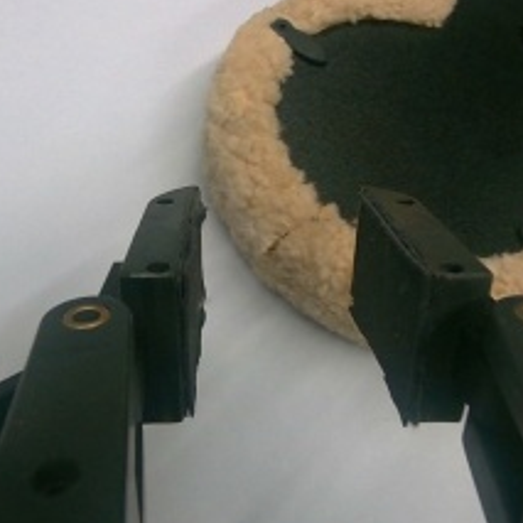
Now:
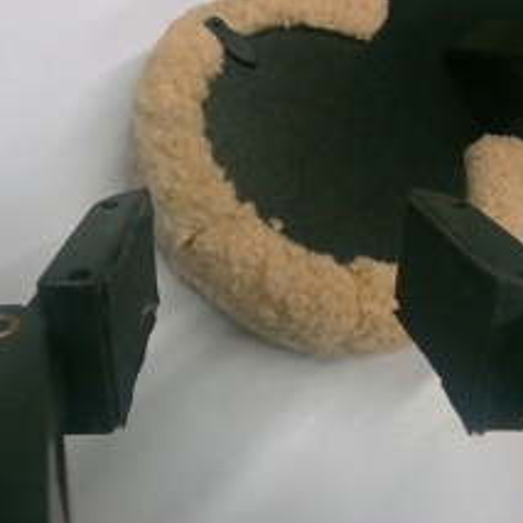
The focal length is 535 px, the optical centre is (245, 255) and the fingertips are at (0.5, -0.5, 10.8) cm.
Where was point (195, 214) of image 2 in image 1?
[277, 220]
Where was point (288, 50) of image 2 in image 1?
[357, 45]
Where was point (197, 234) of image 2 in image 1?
[281, 239]
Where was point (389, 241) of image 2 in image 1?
[479, 234]
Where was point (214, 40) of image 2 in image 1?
[282, 42]
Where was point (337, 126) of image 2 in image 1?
[414, 118]
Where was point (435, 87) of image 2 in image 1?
[514, 69]
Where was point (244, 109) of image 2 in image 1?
[317, 109]
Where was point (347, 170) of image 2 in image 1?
[428, 163]
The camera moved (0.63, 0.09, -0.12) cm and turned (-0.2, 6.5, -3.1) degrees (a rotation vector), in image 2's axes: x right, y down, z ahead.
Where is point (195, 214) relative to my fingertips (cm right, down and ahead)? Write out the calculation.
Same point in image 1: (277, 220)
Lens distortion: small
Without the rotation = (277, 220) rotated by (0.2, -6.5, 3.1) degrees = (218, 218)
Disparity in x = 218 - 195 = 23 px
Pixels from centre = 218 - 245 = -27 px
Depth = (focal length * move right - pixels from centre * move ahead) / disparity = (535 * 0.63 - (-27) * (-0.12)) / 23 = (337.05 - 3.24) / 23 = 333.81 / 23 = 14.5 cm
Right of the camera = (x - centre x) * depth / focal length = (195 - 245) * 14.5 / 535 = -1.4 cm
Down from the camera = (y - centre y) * depth / focal length = (214 - 255) * 14.5 / 535 = -1.1 cm
From the fingertips = (right, down, depth) - fingertips = (-1.4, -1.1, 14.5) - (0.5, -0.5, 10.8) = (-1.9, -0.6, 3.7) cm
Between the fingers? no
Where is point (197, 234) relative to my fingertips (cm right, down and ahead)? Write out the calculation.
Same point in image 1: (281, 239)
Lens distortion: small
Without the rotation = (281, 239) rotated by (0.2, -6.5, 3.1) degrees = (221, 237)
Disparity in x = 221 - 197 = 24 px
Pixels from centre = 221 - 245 = -24 px
Depth = (focal length * move right - pixels from centre * move ahead) / disparity = (535 * 0.63 - (-24) * (-0.12)) / 24 = (337.05 - 2.88) / 24 = 334.17 / 24 = 13.9 cm
Right of the camera = (x - centre x) * depth / focal length = (197 - 245) * 13.9 / 535 = -1.2 cm
Down from the camera = (y - centre y) * depth / focal length = (234 - 255) * 13.9 / 535 = -0.5 cm
From the fingertips = (right, down, depth) - fingertips = (-1.2, -0.5, 13.9) - (0.5, -0.5, 10.8) = (-1.7, 0.0, 3.1) cm
Between the fingers? no
